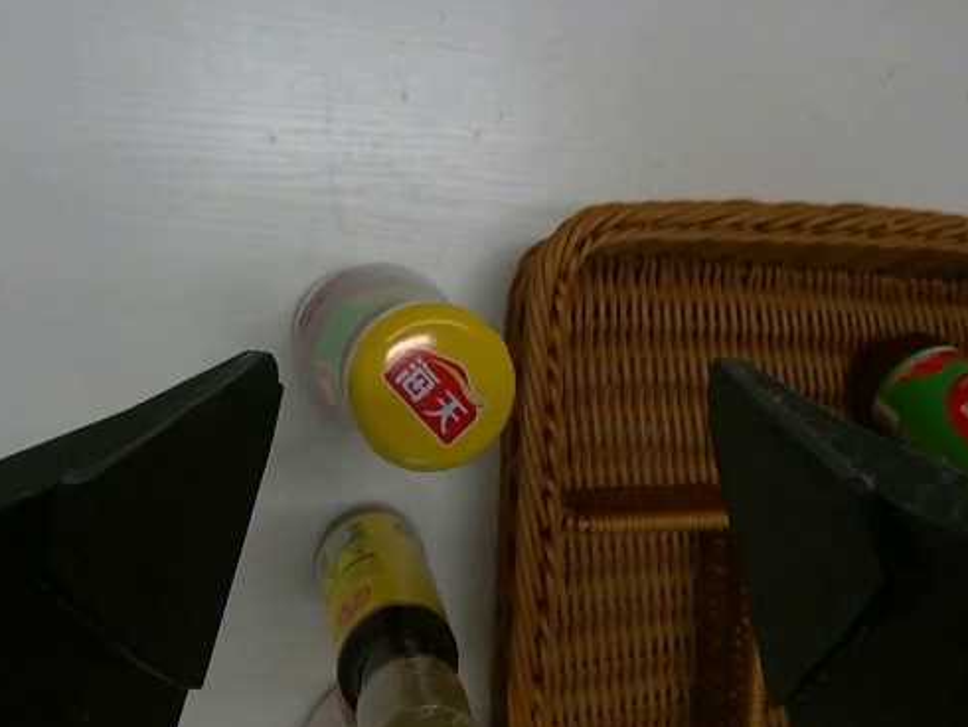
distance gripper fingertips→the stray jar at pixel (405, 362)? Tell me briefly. Around 0.016 m, I'd say.
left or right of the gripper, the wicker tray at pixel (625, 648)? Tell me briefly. Going by the photo, right.
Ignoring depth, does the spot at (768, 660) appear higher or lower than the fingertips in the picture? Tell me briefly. The spot at (768, 660) is lower in the picture.
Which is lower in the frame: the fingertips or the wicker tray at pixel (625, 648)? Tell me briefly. The wicker tray at pixel (625, 648) is lower in the frame.
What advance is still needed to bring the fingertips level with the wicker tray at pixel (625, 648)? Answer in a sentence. That'd be 0.015 m.
